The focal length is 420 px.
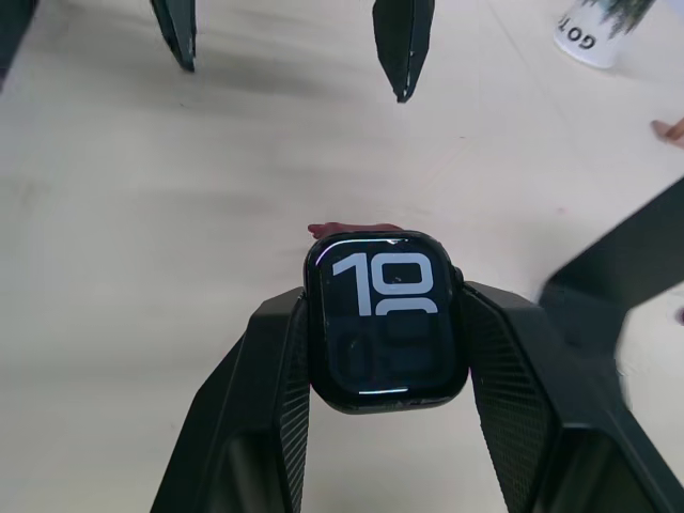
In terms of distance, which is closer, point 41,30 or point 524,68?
point 41,30

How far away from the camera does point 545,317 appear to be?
2.85 inches

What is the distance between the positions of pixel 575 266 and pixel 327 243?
0.166m

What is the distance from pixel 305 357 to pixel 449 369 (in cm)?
3.0

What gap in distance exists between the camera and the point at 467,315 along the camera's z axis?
0.091 m

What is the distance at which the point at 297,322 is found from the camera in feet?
0.263

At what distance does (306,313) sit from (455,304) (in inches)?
1.32

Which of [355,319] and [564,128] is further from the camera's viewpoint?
[564,128]

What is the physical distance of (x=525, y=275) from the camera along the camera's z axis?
234mm

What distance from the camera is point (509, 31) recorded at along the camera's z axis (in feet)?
1.368

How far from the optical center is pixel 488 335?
0.079 meters

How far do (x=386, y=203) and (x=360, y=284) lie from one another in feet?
0.461

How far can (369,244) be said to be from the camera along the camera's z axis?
98 millimetres

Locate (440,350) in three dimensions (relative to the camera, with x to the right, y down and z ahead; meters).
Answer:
(0.021, 0.021, 0.089)

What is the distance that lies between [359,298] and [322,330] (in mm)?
11

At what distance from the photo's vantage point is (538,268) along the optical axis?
239 millimetres

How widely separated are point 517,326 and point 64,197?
18.7 centimetres

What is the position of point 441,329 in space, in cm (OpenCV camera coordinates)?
(2.2, 1.7, 9.1)

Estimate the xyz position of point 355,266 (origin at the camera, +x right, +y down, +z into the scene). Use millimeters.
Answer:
(3, 3, 96)

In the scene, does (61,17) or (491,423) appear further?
(61,17)

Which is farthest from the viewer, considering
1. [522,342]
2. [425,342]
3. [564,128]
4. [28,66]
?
[564,128]

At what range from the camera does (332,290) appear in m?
0.093

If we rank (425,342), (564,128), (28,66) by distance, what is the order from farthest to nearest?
(564,128), (28,66), (425,342)
